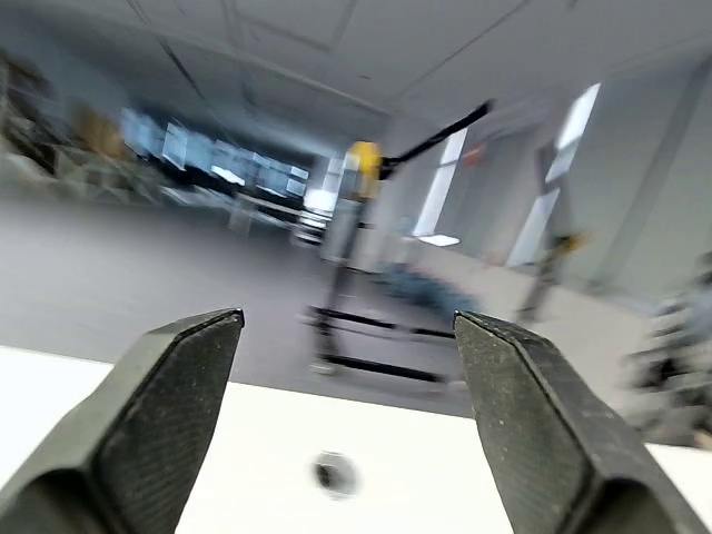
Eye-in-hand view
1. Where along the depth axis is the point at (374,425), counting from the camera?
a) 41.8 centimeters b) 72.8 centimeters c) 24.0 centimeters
a
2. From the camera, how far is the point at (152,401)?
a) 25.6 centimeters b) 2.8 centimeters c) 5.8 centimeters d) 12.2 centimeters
c
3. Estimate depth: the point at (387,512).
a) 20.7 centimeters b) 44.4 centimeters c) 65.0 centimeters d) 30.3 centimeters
d
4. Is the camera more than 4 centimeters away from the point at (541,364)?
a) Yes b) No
a
